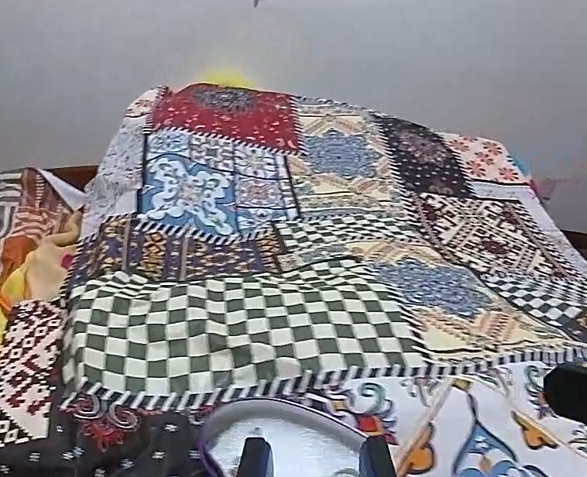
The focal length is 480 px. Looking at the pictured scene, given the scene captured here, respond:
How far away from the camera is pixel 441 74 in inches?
58.88

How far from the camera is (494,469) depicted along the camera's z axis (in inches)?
9.92

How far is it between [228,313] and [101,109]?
1.340m

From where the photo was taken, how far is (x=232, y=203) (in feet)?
2.067

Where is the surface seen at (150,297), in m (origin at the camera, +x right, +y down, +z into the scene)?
(-0.109, 0.042, 0.349)

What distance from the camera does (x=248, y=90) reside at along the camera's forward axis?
2.723 feet

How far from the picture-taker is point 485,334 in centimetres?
35.4

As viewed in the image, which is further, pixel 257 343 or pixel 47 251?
pixel 47 251

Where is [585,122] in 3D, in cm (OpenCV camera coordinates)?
(111.9, -51.1, 158.9)

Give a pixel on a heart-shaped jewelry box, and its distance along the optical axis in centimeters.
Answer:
[240,416], 24.6 centimeters

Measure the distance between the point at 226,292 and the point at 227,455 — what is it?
16.1 cm

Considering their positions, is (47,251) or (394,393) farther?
(47,251)

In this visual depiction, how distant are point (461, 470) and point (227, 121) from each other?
618 millimetres

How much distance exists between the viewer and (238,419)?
245mm

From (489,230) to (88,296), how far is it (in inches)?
22.49

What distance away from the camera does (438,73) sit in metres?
1.492

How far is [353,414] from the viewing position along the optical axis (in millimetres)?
273

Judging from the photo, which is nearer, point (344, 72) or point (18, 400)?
point (18, 400)

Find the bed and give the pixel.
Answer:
(318,207)
